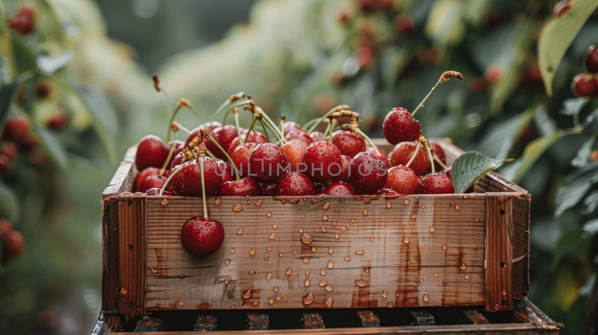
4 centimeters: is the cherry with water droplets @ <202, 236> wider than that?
no
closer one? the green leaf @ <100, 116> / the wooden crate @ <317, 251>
the wooden crate
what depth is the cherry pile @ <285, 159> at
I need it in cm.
49.6 centimeters
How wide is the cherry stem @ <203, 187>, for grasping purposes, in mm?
2 millimeters
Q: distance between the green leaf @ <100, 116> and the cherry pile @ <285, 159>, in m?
0.230 meters
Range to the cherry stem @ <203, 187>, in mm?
456 millimeters
